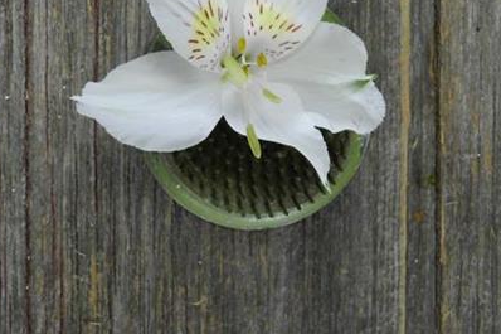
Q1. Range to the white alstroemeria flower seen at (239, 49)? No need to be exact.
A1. 0.40 m.

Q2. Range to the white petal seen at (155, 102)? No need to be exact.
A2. 0.40 m.

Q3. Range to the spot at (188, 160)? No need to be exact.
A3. 0.42 m.

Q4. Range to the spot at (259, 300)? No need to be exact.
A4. 0.44 m.

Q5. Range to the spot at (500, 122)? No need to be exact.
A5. 0.45 m.

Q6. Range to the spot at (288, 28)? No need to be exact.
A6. 0.40 m.

